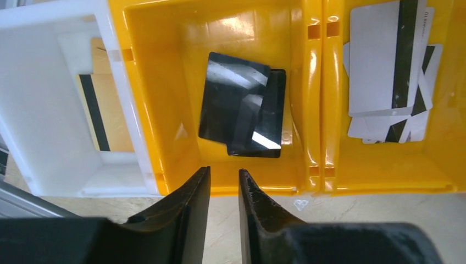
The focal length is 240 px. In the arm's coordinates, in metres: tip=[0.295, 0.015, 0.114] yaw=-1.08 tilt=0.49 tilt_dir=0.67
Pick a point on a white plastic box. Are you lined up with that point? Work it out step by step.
White plastic box: at (49, 154)
Spot straight below the gripper: (236, 127)
Offset right in the image ≈ -0.166 m
Offset up in the image ≈ -0.019 m
Image right, in the arm's axes = (cos(yaw), sin(yaw)) = (cos(-1.08), sin(-1.08)) = (0.471, -0.882)
Image up, in the arm's axes = (-sin(yaw), cos(yaw)) = (0.882, 0.471)
Move = offset right * image right + offset up * image up = -0.166 * (0.471, -0.882) + (-0.019) * (0.882, 0.471) = (-0.095, 0.137) m
New position = tip + move = (0.295, 0.015) + (-0.095, 0.137) = (0.200, 0.152) m
Length of the move = sqrt((-0.095)^2 + 0.137^2) = 0.167 m
Lined up (within 0.02 m)? 0.167 >= 0.02, so no
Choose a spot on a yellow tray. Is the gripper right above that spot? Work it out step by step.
Yellow tray: at (165, 82)
Spot straight below the gripper: (236, 127)
Offset right in the image ≈ -0.052 m
Offset up in the image ≈ 0.047 m
Image right, in the arm's axes = (cos(yaw), sin(yaw)) = (cos(-1.08), sin(-1.08)) = (0.471, -0.882)
Image up, in the arm's axes = (-sin(yaw), cos(yaw)) = (0.882, 0.471)
Move = offset right * image right + offset up * image up = -0.052 * (0.471, -0.882) + 0.047 * (0.882, 0.471) = (0.017, 0.068) m
New position = tip + move = (0.295, 0.015) + (0.017, 0.068) = (0.312, 0.083) m
Length of the move = sqrt(0.017^2 + 0.068^2) = 0.070 m
Lined up (within 0.02 m)? 0.070 >= 0.02, so no
